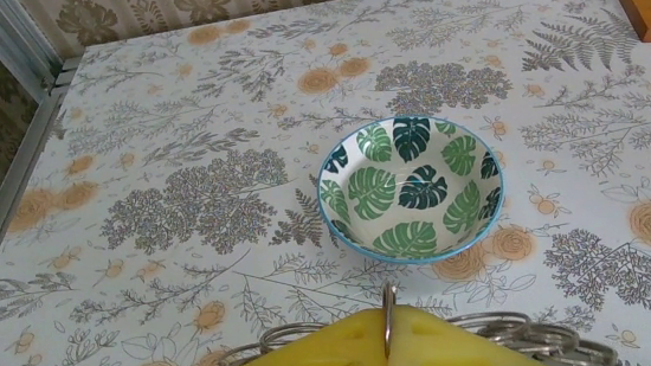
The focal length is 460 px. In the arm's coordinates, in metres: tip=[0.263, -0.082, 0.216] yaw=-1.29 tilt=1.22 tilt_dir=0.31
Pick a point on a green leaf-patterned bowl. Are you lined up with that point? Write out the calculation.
Green leaf-patterned bowl: pixel (412, 185)
Where the gripper would land if lowered straight down: below the picture
Gap right in the picture ≈ 0.006 m
Gap up in the picture ≈ 0.195 m
Picture right, in the arm's axes = (cos(yaw), sin(yaw)) = (cos(-1.29), sin(-1.29)) = (0.277, -0.961)
Picture up, in the arm's axes = (-sin(yaw), cos(yaw)) = (0.961, 0.277)
Move = gap right * picture right + gap up * picture up = 0.006 * (0.277, -0.961) + 0.195 * (0.961, 0.277) = (0.189, 0.048) m
Target = tip + move = (0.263, -0.082) + (0.189, 0.048) = (0.452, -0.034) m
Distance to move = sqrt(0.189^2 + 0.048^2) = 0.195 m
Lined up (within 0.02 m)? 0.195 >= 0.02, so no
